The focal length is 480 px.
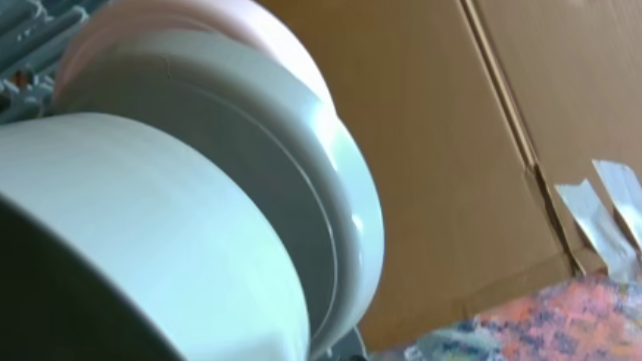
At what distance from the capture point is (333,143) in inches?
7.43

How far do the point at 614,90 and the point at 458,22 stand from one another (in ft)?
0.882

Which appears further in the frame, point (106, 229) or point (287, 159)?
point (287, 159)

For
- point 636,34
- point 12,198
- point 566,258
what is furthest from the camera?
point 566,258

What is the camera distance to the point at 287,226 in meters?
0.189

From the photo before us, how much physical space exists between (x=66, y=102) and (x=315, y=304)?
0.141 metres

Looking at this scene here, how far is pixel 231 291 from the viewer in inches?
3.46

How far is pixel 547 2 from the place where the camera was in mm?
766

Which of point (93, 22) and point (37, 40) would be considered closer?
point (93, 22)

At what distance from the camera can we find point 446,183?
2.700ft

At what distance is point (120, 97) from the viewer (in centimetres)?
19.3

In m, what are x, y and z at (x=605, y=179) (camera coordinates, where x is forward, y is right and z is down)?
(0.815, 0.464, -0.001)

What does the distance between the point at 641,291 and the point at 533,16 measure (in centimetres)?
50.6

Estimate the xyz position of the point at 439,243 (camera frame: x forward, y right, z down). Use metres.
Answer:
(0.845, 0.204, 0.111)

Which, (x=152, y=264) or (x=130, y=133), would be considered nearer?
(x=152, y=264)

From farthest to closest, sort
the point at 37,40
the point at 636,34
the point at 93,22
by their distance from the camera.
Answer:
the point at 636,34
the point at 37,40
the point at 93,22

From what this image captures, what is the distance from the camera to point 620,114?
0.796m

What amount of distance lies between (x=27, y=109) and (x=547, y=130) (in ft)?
2.480

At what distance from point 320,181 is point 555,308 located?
2.748 feet

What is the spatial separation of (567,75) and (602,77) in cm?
5.4

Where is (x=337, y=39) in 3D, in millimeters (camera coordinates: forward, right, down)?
(779, 25, -225)

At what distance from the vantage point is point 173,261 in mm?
81

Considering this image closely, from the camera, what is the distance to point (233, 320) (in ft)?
0.277
